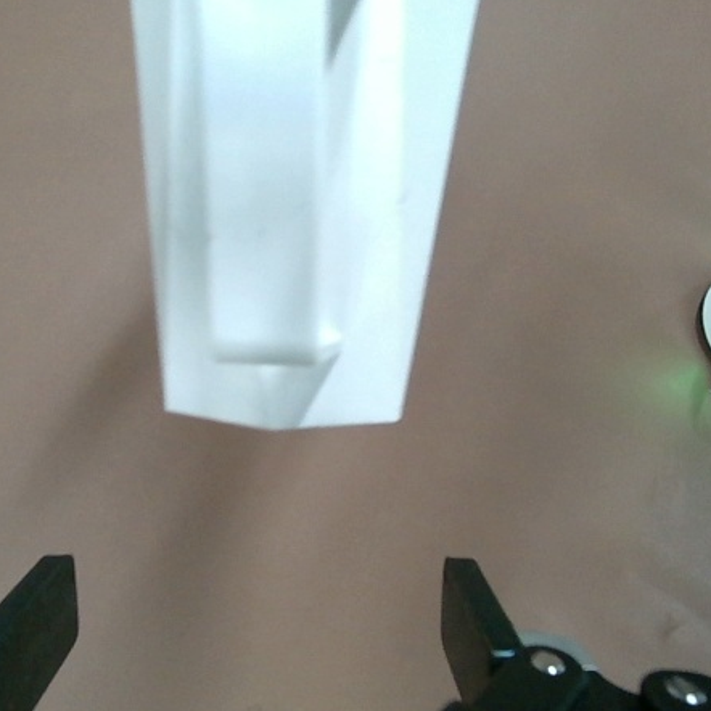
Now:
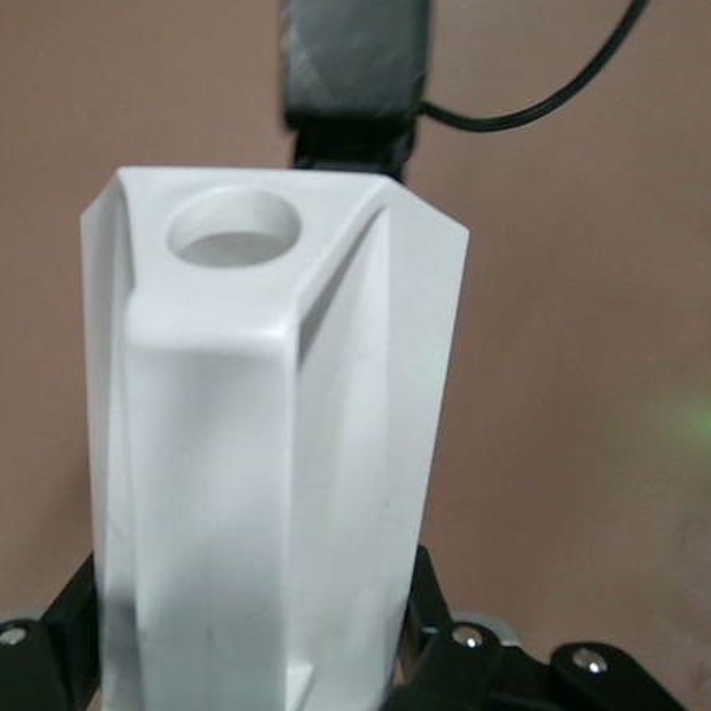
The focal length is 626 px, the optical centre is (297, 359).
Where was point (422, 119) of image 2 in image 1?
hidden
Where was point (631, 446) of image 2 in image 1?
[600, 408]
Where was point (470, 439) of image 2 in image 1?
[441, 407]
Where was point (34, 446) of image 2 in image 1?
[7, 427]
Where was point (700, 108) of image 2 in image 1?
[667, 70]
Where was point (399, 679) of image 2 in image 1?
moved
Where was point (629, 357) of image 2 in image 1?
[598, 321]
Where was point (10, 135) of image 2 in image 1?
out of view
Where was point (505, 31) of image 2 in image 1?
out of view
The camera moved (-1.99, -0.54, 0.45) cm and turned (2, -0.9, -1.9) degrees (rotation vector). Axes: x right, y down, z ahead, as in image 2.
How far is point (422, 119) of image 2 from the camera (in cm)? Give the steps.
In image 1: hidden, so can't triangulate
Depth ~ 73.7 cm
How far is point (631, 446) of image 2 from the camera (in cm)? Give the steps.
In image 1: (600, 408)
Lens distortion: small
Without the rotation = (600, 408) rotated by (-2, 0.9, 1.9) degrees = (611, 441)
Parallax in x = 611 - 631 = -20 px
Pixels from centre = 611 - 297 = 314 px
Depth = (focal length * move right - pixels from centre * move ahead) / parallax = (626 * (-1.99) - 314 * 0.45) / (-20) = (-1245.74 - 141.3) / (-20) = -1387.04 / (-20) = 69.4 cm
